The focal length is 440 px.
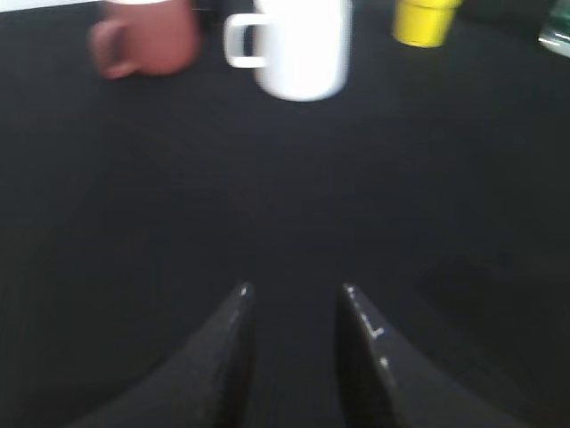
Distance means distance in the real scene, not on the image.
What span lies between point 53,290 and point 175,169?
0.137 metres

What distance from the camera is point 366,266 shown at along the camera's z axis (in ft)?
1.082

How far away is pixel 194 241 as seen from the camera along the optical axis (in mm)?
341

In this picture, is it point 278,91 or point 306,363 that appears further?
point 278,91

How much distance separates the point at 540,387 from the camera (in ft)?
0.903

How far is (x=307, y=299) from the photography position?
0.311m

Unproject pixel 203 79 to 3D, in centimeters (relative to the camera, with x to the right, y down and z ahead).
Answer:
(-9.0, -13.1, 48.3)

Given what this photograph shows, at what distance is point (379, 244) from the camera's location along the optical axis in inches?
13.49

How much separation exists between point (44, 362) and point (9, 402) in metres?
0.028

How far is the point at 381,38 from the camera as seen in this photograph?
0.550 metres

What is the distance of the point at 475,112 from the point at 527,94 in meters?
0.073

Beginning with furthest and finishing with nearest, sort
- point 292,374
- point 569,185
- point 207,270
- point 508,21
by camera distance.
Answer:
1. point 508,21
2. point 569,185
3. point 207,270
4. point 292,374

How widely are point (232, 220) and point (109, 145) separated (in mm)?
148

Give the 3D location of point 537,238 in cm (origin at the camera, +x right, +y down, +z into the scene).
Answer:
(20.0, 3.1, 35.0)

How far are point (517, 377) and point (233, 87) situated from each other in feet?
1.199

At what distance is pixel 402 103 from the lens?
46.2 centimetres

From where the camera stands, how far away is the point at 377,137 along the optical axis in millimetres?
426

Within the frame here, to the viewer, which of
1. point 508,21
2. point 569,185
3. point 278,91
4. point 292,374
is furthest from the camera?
point 508,21

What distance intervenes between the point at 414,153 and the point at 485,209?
0.081 m

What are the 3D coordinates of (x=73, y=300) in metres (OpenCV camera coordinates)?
(-0.147, 0.070, 0.307)

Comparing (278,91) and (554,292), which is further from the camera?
(278,91)

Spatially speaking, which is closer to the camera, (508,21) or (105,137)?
(105,137)

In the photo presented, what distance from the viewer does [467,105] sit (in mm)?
463
